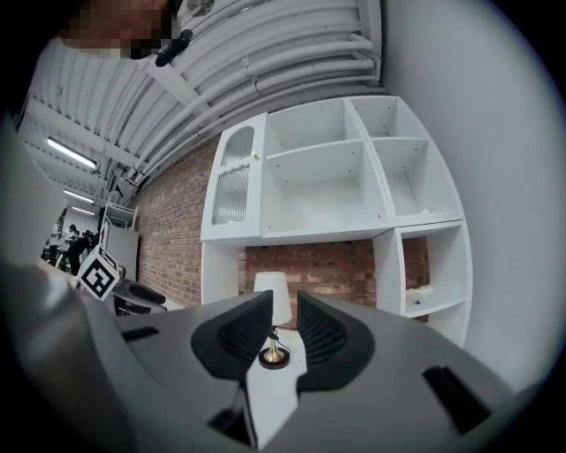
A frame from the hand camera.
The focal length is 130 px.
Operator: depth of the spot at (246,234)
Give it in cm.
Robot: 44.4 centimetres
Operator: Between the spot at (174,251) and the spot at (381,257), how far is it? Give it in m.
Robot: 1.613 metres
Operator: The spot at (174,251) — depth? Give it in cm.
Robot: 109.8 centimetres
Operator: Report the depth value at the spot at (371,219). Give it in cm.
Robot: 46.4 centimetres
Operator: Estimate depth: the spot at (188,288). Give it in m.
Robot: 0.931 metres
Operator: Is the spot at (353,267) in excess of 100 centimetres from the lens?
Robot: No
